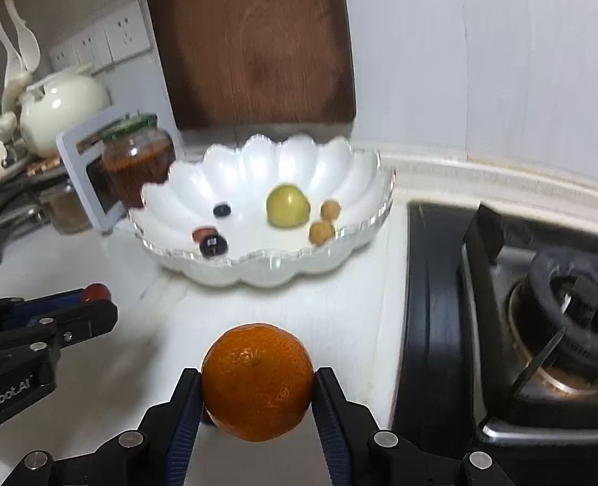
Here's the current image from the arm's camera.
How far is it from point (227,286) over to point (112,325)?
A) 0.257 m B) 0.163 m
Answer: B
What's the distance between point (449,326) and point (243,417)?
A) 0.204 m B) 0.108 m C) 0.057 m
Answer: A
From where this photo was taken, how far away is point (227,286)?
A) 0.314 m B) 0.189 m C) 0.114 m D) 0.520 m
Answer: A
